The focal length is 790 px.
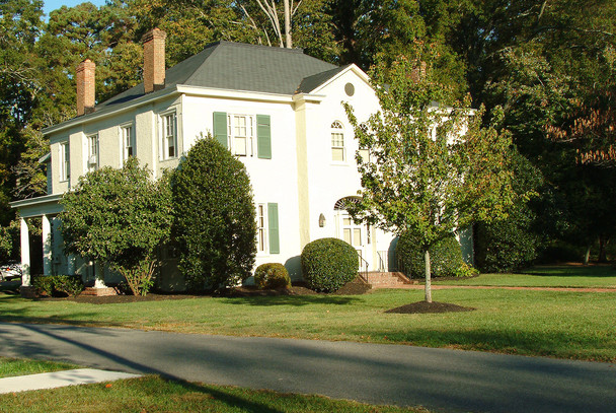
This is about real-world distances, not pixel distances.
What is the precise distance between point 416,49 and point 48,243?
19.8 m

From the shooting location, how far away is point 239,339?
47.3 ft

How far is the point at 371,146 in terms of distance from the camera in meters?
18.6

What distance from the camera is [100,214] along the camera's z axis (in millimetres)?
24661

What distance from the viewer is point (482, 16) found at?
149 feet

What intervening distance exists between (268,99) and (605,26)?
24.4 m

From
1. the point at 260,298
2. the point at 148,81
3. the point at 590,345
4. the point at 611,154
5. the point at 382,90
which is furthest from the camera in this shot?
the point at 611,154

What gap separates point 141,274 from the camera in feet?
85.2

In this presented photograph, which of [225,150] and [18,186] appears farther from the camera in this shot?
[18,186]

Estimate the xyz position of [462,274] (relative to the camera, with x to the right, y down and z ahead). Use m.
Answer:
(3.83, 1.69, 19.76)

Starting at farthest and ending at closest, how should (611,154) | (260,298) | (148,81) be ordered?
(611,154)
(148,81)
(260,298)

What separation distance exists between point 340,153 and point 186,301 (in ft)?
30.4

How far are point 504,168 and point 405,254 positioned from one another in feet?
39.2

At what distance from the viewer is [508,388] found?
8.82 meters

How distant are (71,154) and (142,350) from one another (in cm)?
2198

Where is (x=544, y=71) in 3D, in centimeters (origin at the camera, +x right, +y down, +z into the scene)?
(1176, -671, 3980)

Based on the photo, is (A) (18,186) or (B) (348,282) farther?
(A) (18,186)

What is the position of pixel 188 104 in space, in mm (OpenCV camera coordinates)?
(-4095, -3515, 27094)

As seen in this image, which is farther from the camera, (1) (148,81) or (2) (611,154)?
(2) (611,154)

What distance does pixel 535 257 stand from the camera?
3499 centimetres

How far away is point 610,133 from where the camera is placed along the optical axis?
36.2 meters

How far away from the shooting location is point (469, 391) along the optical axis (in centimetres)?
870

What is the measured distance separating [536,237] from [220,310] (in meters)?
18.9
